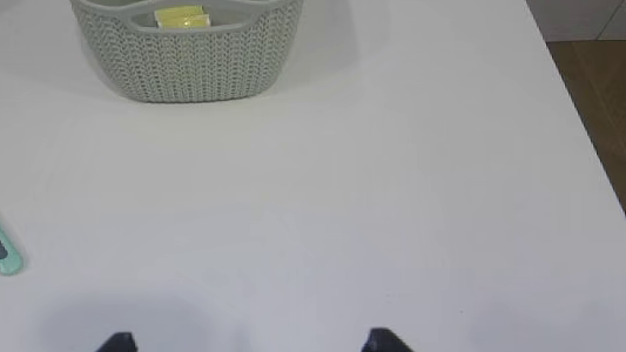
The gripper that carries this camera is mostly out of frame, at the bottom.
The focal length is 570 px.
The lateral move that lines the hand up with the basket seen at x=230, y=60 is 0.5 cm to the left.
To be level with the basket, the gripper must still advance 28.1 cm.
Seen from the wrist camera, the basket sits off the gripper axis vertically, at 1.7 cm up.
